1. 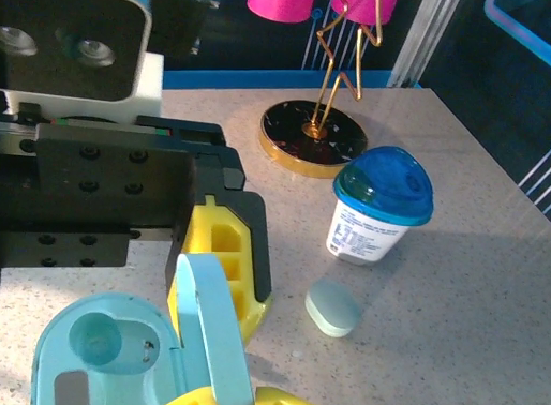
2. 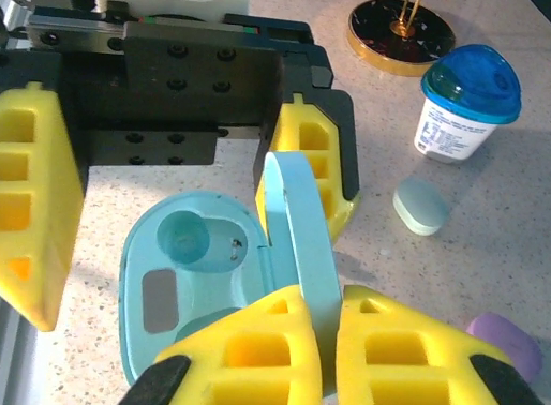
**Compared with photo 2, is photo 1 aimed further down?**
no

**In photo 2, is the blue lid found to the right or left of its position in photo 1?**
right

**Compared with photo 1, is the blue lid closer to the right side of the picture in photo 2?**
yes

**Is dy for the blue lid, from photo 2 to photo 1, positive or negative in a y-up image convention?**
negative

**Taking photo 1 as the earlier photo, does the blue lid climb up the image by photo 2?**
yes

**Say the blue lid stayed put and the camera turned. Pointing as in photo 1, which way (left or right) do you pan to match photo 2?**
left

